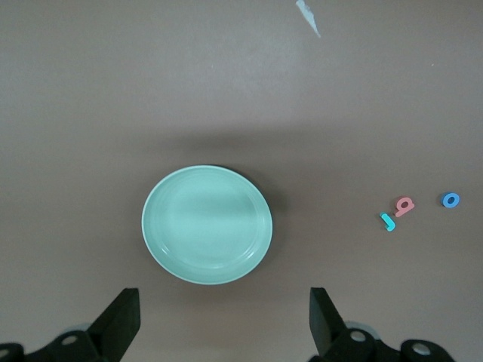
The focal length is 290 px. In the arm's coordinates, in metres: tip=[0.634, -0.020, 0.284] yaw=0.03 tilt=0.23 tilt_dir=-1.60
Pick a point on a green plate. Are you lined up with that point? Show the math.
Green plate: at (207, 222)
Where the gripper would land: (239, 164)
Offset right in the image ≈ -0.053 m
Offset up in the image ≈ -0.091 m
Image right, in the arm's axes = (cos(yaw), sin(yaw)) = (cos(0.03), sin(0.03)) = (1.000, 0.030)
Image up, in the arm's axes = (-sin(yaw), cos(yaw)) = (-0.030, 1.000)
Move = offset right * image right + offset up * image up = -0.053 * (1.000, 0.030) + (-0.091) * (-0.030, 1.000) = (-0.050, -0.093) m
Target = tip + move = (0.634, -0.020) + (-0.050, -0.093) = (0.584, -0.113) m
Distance to move = sqrt((-0.050)^2 + (-0.093)^2) = 0.106 m
Lined up (within 0.02 m)? 0.106 >= 0.02, so no
